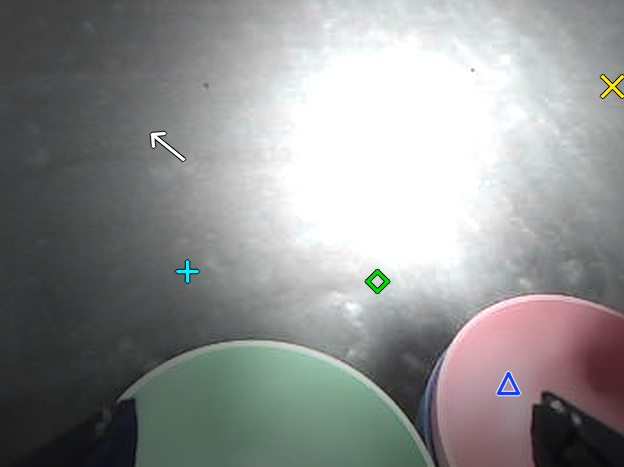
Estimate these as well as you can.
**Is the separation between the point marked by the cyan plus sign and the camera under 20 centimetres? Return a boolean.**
False

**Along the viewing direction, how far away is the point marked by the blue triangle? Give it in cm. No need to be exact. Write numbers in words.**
Forty-two centimetres.

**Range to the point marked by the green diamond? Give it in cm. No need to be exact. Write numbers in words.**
Forty-nine centimetres.

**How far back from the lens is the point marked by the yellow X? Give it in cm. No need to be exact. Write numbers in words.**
Sixty-nine centimetres.

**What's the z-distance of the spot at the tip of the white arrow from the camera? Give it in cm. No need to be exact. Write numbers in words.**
Fifty-two centimetres.

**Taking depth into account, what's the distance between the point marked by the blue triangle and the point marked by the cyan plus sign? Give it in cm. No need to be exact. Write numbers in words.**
Nineteen centimetres.

